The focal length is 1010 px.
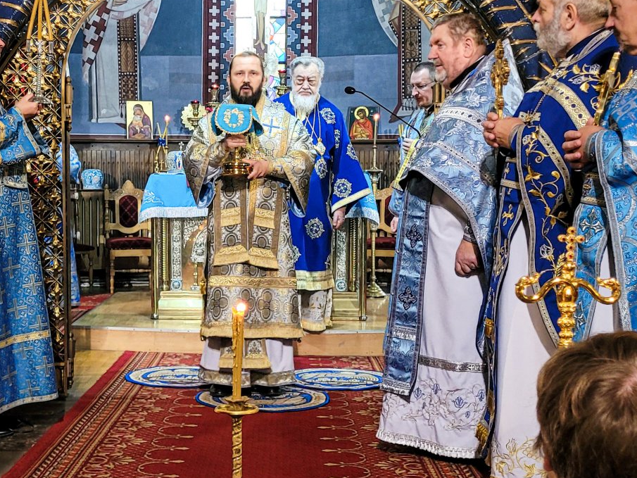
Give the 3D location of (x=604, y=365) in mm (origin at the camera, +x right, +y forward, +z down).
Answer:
(421, 1556, 190)

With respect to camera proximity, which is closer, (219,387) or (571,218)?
(571,218)

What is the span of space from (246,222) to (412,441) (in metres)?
1.80

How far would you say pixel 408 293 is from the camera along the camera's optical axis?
5424mm

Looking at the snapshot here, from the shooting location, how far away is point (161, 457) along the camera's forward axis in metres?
4.98

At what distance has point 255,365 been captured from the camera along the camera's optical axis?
20.5 ft

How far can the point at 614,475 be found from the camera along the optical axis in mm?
1489

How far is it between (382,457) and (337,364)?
2.89 metres

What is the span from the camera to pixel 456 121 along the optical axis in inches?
205

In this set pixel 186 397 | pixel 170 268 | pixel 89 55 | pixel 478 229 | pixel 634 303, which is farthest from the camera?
pixel 89 55

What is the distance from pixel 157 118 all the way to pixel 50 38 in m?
7.44

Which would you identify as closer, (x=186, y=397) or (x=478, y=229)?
(x=478, y=229)

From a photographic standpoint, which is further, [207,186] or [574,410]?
[207,186]

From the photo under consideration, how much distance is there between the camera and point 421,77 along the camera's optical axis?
8.72 metres

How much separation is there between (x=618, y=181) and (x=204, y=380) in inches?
138

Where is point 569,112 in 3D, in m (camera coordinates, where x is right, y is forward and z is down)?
(1.00, 4.26, -0.50)

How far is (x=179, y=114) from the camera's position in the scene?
1429 cm

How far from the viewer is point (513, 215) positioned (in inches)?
179

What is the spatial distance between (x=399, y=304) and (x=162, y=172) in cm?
602

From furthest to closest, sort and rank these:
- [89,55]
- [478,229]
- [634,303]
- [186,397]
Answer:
[89,55] > [186,397] > [478,229] > [634,303]

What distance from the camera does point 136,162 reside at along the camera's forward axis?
1317cm

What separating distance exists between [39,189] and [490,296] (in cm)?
339

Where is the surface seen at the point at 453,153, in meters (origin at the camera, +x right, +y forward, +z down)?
(0.66, 5.15, -0.42)
